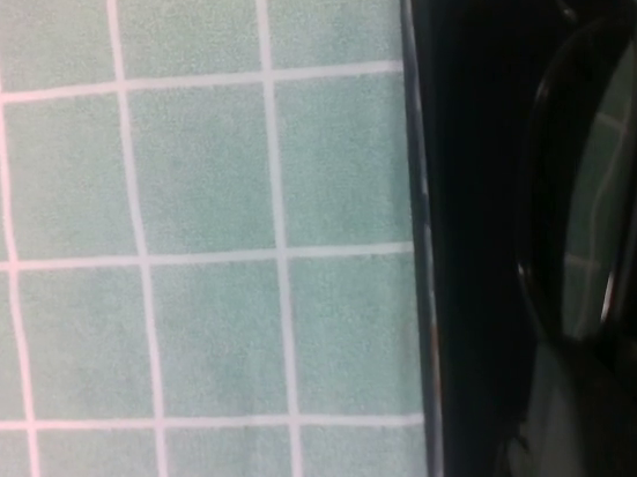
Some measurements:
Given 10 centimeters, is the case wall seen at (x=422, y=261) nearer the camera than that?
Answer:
No
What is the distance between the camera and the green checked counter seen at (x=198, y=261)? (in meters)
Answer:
0.210 meters
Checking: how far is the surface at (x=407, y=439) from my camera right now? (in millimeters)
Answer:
206 millimeters
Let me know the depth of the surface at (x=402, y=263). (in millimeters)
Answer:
203 millimeters
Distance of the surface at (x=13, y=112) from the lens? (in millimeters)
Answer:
214 millimeters
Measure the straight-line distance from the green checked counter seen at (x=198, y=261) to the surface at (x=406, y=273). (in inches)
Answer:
2.4 inches
